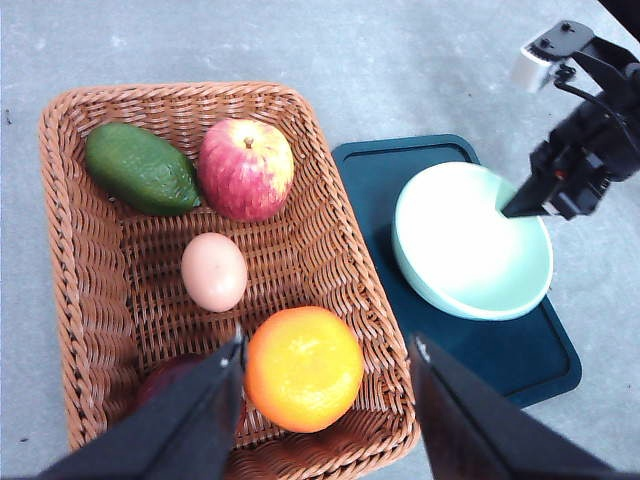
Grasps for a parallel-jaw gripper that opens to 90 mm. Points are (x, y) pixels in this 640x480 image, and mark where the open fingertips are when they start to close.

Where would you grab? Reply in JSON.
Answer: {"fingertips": [[166, 288], [256, 274]]}

